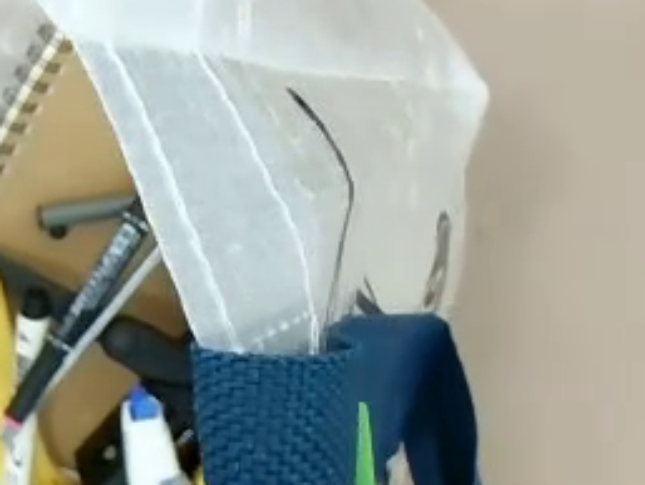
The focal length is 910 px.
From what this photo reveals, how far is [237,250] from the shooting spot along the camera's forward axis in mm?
104

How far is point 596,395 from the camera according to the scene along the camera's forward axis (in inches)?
15.69

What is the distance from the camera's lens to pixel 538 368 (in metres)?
0.40

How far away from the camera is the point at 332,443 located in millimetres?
95

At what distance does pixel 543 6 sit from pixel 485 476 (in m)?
0.21

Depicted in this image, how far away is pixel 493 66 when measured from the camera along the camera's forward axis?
38.3 cm

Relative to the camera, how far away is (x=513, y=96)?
38.4 centimetres

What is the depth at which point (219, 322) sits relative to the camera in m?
0.10

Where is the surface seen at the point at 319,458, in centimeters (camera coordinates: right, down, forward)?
(0.0, 2.3, 9.4)

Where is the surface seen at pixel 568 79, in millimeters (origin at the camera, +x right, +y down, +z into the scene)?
(108, -70, 382)

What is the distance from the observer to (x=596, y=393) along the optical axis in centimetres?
39.8

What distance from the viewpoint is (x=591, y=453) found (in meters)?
0.40

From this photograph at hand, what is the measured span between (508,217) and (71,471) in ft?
0.72

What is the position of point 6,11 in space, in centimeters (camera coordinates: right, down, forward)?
(-14.0, -10.5, 38.2)
